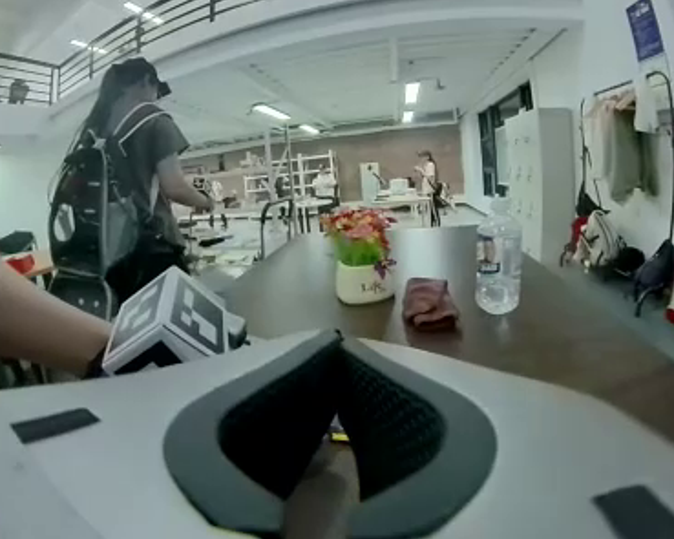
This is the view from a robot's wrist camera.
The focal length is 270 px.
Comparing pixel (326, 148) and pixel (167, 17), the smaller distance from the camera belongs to pixel (167, 17).
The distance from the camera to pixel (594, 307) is 0.38 metres.
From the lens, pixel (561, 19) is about 1.39 metres away.
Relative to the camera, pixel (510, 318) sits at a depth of 0.43 metres.
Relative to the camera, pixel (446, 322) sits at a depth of 0.44 metres.
